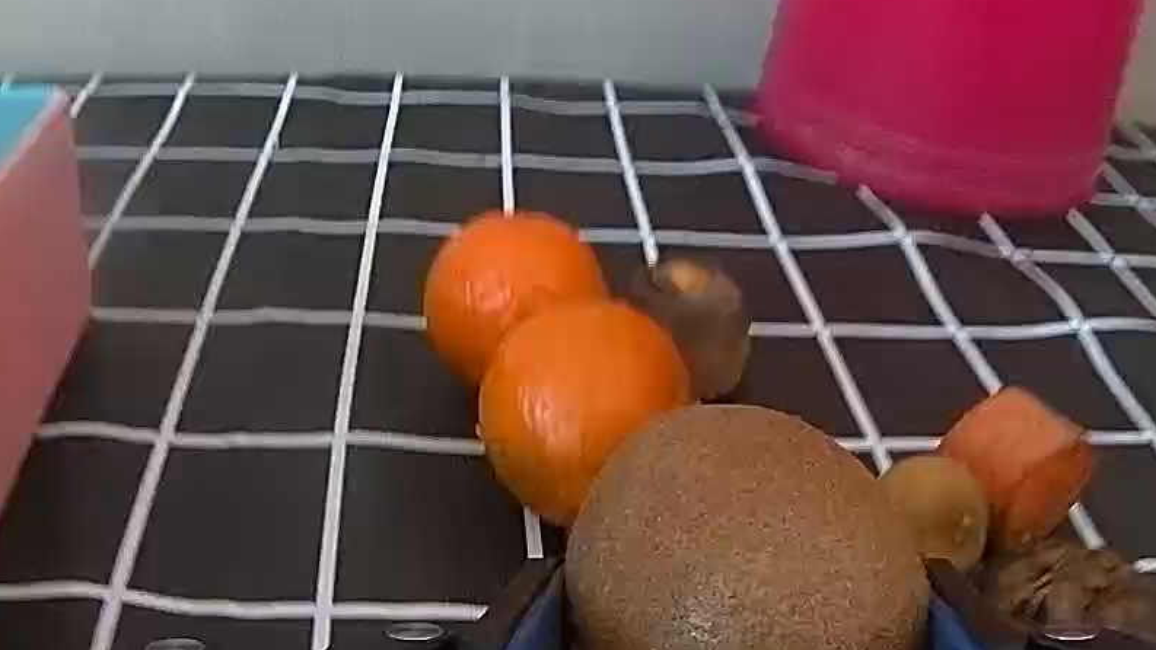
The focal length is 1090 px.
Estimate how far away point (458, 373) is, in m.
0.23
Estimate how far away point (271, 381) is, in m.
0.23
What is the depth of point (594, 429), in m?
0.19
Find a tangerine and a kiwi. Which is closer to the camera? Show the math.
Tangerine: at (510, 264), depth ≈ 21.8 cm
Kiwi: at (745, 586), depth ≈ 12.4 cm
Comparison: 12.4 < 21.8
Closer: kiwi
